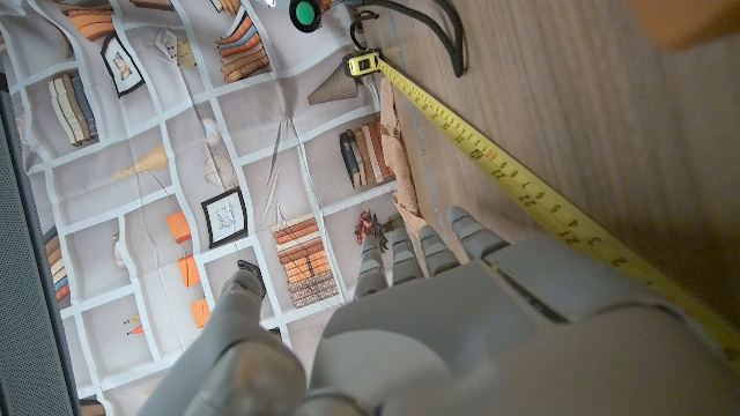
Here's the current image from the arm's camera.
Query: What distance is the surface at (x=283, y=134) from the camera at?
Result: ~0.607 m
Query: the measuring tape near (x=508, y=173) vs the wrap near (x=402, y=184), which is further away
Result: the wrap
Query: Is it the case that the surface at (x=191, y=81) is closer to the camera than the surface at (x=463, y=78)? Answer yes or no.
Result: no
Query: camera to the surface at (x=290, y=280) distance pls
Result: ~0.598 m
Query: Can you see whether the surface at (x=598, y=253) or the surface at (x=137, y=240) is farther from the camera?
Result: the surface at (x=137, y=240)
Query: How far does the camera sit from the surface at (x=304, y=297)?
Result: ~0.597 m
Query: How far is it from the wrap near (x=402, y=184) over to the measuring tape near (x=508, y=173)?
Result: ~0.289 m
Query: What is the distance between the surface at (x=463, y=78) and the surface at (x=137, y=240), measured point to point?
Result: ~0.751 m
